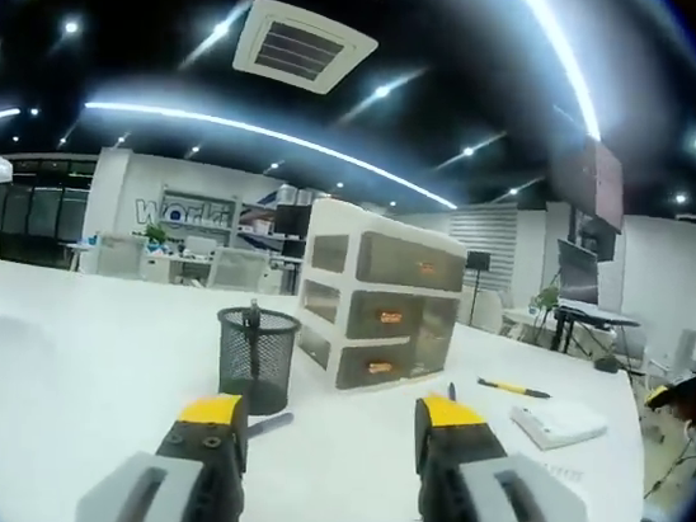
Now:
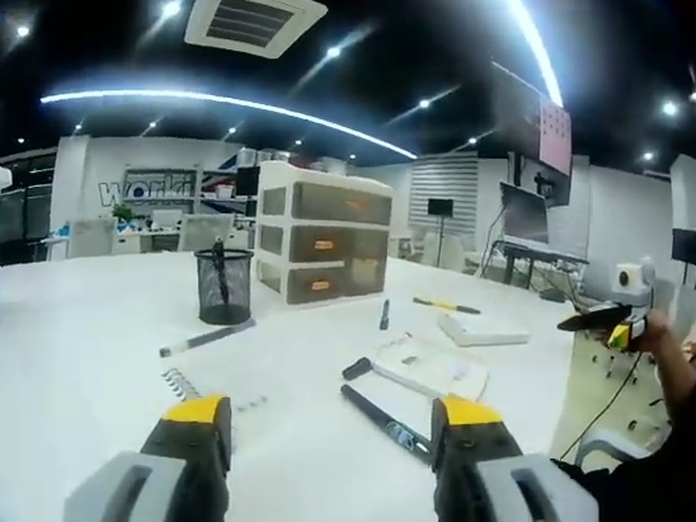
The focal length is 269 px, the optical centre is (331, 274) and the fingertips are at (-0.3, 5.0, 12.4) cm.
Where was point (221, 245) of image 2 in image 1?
[257, 310]
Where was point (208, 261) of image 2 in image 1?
[238, 328]
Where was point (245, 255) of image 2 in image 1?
[289, 328]
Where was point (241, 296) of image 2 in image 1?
[278, 377]
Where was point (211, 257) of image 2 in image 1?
[242, 326]
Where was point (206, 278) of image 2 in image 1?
[231, 344]
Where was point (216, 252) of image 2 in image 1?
[249, 321]
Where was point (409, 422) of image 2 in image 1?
out of view
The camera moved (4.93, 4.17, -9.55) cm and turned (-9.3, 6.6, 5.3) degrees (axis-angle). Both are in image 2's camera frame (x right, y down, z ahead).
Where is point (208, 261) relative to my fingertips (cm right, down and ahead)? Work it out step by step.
Match in image 1: (238, 328)
Lens distortion: too large to triangulate
Depth ≈ 32.4 cm
Right of the camera ≈ -16.0 cm
Down from the camera ≈ -1.7 cm
Offset = (right, down, depth) - fingertips = (-16.0, -1.7, 32.4) - (-0.3, 5.0, 12.4) = (-15.7, -6.7, 20.0) cm
Would the fingertips close on that exact spot? no
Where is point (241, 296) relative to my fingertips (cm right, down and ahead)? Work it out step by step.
Match in image 1: (278, 377)
Lens distortion: too large to triangulate
Depth ≈ 35.6 cm
Right of the camera ≈ -12.4 cm
Down from the camera ≈ 3.1 cm
Offset = (right, down, depth) - fingertips = (-12.4, 3.1, 35.6) - (-0.3, 5.0, 12.4) = (-12.1, -1.9, 23.2) cm
Would the fingertips close on that exact spot? no
